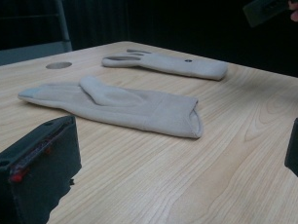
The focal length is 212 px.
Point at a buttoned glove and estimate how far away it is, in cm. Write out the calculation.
Location: (170, 66)
Edges: (105, 56), (226, 71)
Size in pixels = √((226 - 105)² + (71 - 56)²) = 122 px
Actual size ≈ 24.1 cm
Depth = focal length × actual size / size in pixels = 212 × 24.1 / 122 = 41.9 cm
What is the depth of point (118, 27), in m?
1.17
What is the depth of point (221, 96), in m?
0.31
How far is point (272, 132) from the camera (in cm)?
23.2
